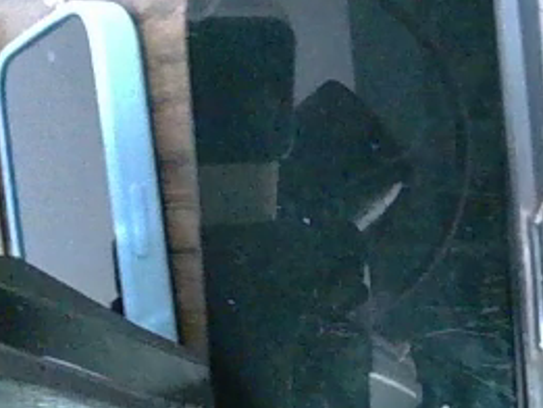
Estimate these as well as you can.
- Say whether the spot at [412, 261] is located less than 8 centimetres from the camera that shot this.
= no
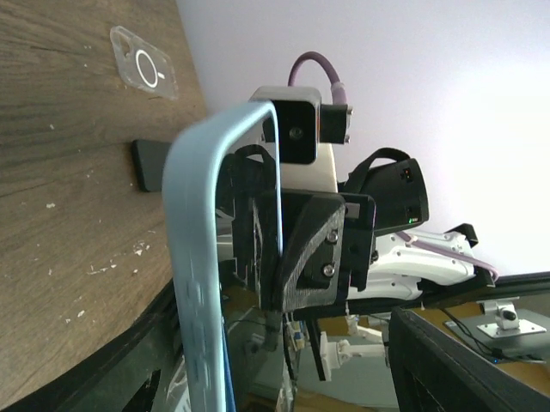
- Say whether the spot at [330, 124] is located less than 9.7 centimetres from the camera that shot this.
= no
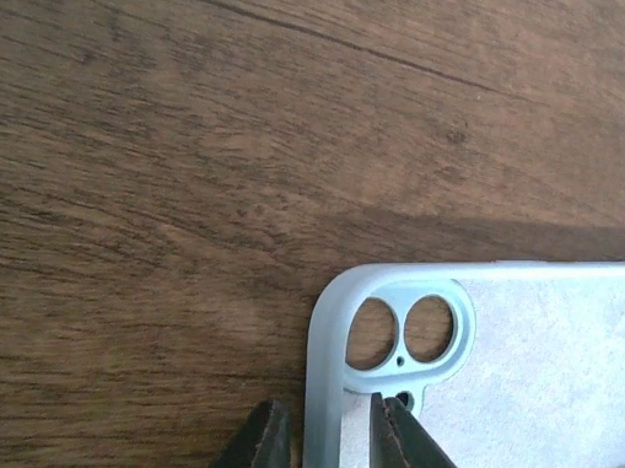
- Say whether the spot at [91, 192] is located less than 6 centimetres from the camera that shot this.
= no
